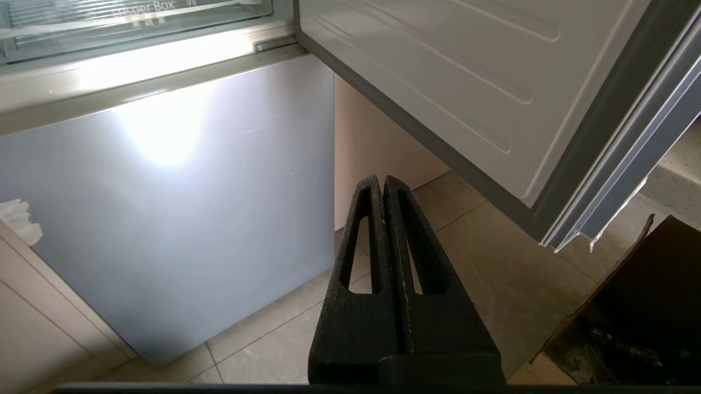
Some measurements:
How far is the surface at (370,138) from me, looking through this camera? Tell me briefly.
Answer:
The surface at (370,138) sits 104.7 centimetres from the camera.
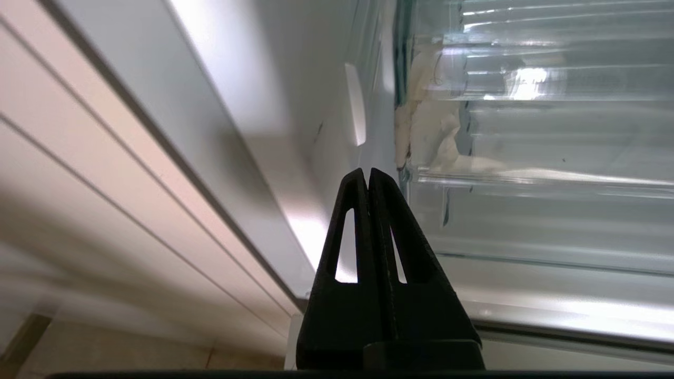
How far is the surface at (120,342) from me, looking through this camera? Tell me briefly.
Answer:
The surface at (120,342) sits 105.3 centimetres from the camera.
